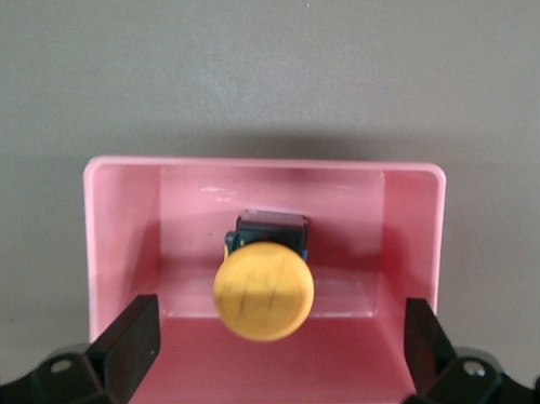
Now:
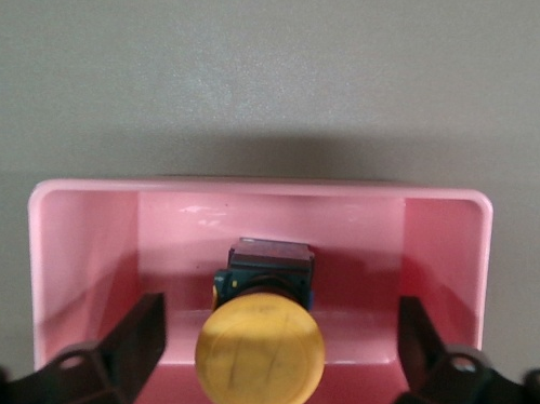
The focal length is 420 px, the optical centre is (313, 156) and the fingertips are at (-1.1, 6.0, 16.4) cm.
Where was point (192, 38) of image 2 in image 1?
[203, 41]
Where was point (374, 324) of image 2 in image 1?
[360, 283]
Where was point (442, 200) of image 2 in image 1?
[407, 172]
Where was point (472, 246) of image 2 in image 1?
[431, 210]
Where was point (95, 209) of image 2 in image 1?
[131, 181]
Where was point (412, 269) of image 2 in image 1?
[390, 234]
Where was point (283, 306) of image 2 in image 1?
[281, 252]
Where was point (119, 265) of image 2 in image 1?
[146, 231]
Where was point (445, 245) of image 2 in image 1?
[411, 212]
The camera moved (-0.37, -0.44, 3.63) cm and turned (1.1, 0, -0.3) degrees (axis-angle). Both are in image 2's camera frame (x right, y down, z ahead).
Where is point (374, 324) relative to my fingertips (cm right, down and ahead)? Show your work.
Same point in image 1: (360, 283)
Lens distortion: small
Without the rotation = (360, 283) rotated by (-1.1, 0, 0.3) degrees = (360, 292)
Parallax in y = 292 - 324 = -32 px
Pixels from centre = 292 - 156 = 136 px
Depth = (focal length * move down - pixels from centre * move ahead) / parallax = (420 * (-0.44) - 136 * 3.63) / (-32) = (-184.8 - 493.68) / (-32) = -678.48 / (-32) = 21.2 cm
Right of the camera = (x - centre x) * depth / focal length = (374 - 313) * 21.2 / 420 = 3.1 cm
Down from the camera = (y - centre y) * depth / focal length = (324 - 156) * 21.2 / 420 = 8.5 cm
From the fingertips = (right, down, depth) - fingertips = (3.1, 8.5, 21.2) - (-1.1, 6.0, 16.4) = (4.2, 2.5, 4.8) cm
Between the fingers? no
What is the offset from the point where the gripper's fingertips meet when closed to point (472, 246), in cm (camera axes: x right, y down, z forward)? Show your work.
Same point in image 1: (431, 210)
Lens distortion: small
Without the rotation = (431, 210) rotated by (-1.1, 0, 0.3) degrees = (431, 219)
Parallax in x = 431 - 472 = -41 px
Pixels from centre = 431 - 313 = 118 px
Depth = (focal length * move right - pixels from centre * move ahead) / parallax = (420 * (-0.37) - 118 * 3.63) / (-41) = (-155.4 - 428.34) / (-41) = -583.74 / (-41) = 14.2 cm
Right of the camera = (x - centre x) * depth / focal length = (472 - 313) * 14.2 / 420 = 5.4 cm
Down from the camera = (y - centre y) * depth / focal length = (246 - 156) * 14.2 / 420 = 3.0 cm
From the fingertips = (right, down, depth) - fingertips = (5.4, 3.0, 14.2) - (-1.1, 6.0, 16.4) = (6.5, -3.0, -2.2) cm
Between the fingers? no
